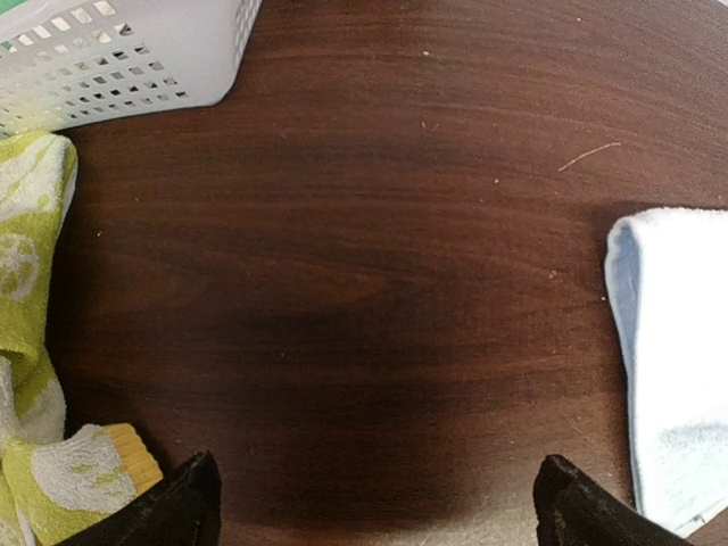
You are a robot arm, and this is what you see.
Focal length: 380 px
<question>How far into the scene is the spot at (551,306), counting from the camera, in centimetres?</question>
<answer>15.2 cm</answer>
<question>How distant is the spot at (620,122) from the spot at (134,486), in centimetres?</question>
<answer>30.5 cm</answer>
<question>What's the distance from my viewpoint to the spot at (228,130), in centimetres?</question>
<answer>17.2 cm</answer>
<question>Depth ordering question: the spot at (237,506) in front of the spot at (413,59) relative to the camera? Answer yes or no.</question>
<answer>yes</answer>
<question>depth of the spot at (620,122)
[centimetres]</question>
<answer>18.5 cm</answer>
